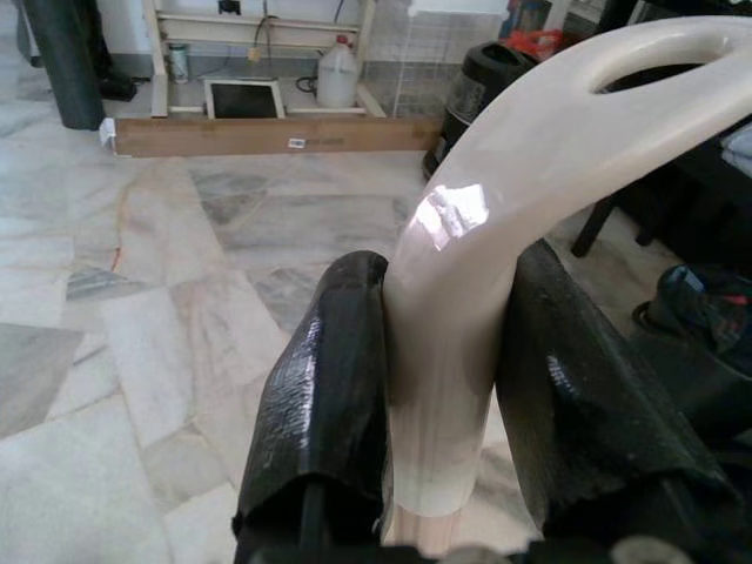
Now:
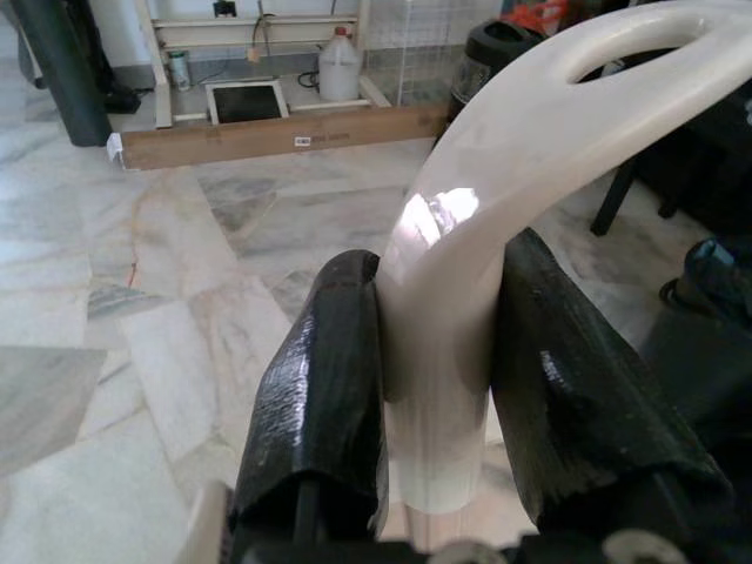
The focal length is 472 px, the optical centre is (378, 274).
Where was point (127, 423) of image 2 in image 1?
[99, 406]
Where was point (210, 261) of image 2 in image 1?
[196, 252]
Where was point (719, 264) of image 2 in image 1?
[689, 290]
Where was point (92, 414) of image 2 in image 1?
[64, 394]
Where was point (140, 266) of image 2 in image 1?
[124, 251]
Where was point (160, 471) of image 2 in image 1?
[130, 456]
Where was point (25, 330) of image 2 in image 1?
[0, 306]
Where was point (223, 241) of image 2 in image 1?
[210, 233]
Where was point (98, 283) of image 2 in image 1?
[79, 265]
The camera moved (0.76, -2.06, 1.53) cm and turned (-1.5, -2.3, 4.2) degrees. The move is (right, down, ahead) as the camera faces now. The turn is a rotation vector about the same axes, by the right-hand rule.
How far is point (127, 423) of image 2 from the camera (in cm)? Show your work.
In image 1: (99, 406)
Lens distortion: small
Without the rotation = (99, 406) rotated by (1.5, 2.3, -4.2) degrees = (135, 409)
Parallax in y = 409 − 423 = -14 px
Pixels from centre = 409 − 274 = 135 px
Depth = (focal length × move down − pixels from centre × move ahead) ÷ parallax = (472 × (-2.06) − 135 × 1.53) ÷ (-14) = (-972.32 − 206.55) ÷ (-14) = -1178.87 ÷ (-14) = 84.2 cm
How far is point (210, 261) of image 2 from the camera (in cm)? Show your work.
In image 1: (196, 252)
Lens distortion: small
Without the rotation = (196, 252) rotated by (1.5, 2.3, -4.2) degrees = (216, 253)
Parallax in y = 253 − 261 = -8 px, too small to triangulate
Estimated depth ≈ 114.6 cm
